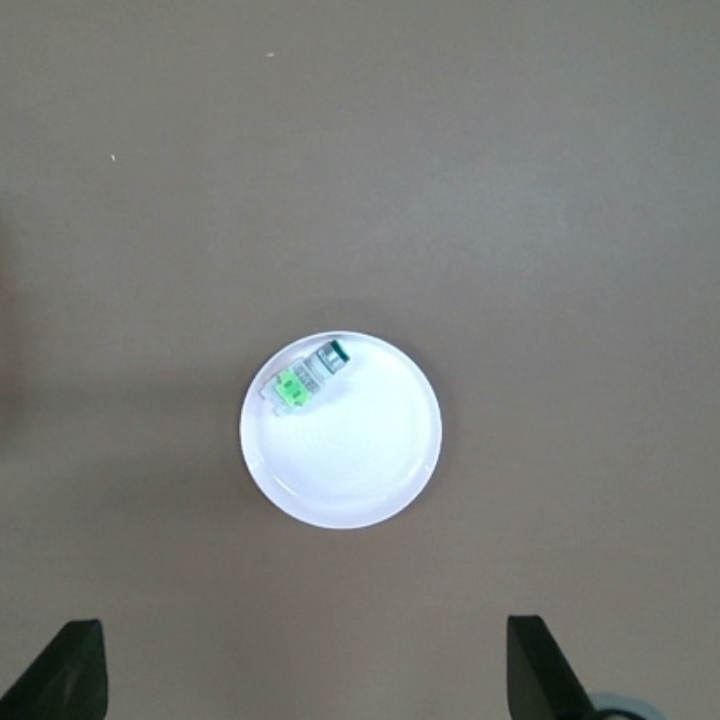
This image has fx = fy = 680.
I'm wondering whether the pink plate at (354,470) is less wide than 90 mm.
no
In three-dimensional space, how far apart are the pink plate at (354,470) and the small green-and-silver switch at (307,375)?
105 mm
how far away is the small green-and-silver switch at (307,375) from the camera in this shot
606 mm
